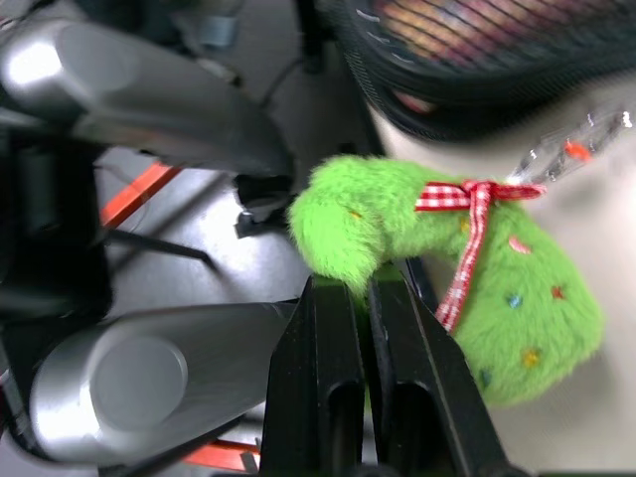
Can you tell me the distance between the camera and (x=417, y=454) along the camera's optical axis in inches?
2.47

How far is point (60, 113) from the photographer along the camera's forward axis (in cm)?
27.8

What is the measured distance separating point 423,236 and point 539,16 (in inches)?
3.77

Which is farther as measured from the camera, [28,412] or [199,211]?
[199,211]

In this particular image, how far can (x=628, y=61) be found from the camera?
131 mm

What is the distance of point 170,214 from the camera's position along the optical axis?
939 mm

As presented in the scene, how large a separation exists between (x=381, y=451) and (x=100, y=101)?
308 millimetres

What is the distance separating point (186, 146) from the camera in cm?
38.7

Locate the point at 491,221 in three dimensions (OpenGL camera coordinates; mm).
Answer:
(50, 5, -109)

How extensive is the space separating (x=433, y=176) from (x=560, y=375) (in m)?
0.062

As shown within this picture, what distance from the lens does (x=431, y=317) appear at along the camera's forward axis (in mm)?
75

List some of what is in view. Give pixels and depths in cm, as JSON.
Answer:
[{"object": "fuzzy green toy", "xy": [517, 323], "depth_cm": 9.9}]

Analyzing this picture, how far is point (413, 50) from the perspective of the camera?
139mm

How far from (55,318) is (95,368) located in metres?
0.048

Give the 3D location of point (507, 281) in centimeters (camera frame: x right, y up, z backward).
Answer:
(5.2, -1.1, -10.4)

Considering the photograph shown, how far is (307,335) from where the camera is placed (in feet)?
0.236

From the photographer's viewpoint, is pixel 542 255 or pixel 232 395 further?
pixel 232 395

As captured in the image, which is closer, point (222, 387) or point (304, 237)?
point (304, 237)
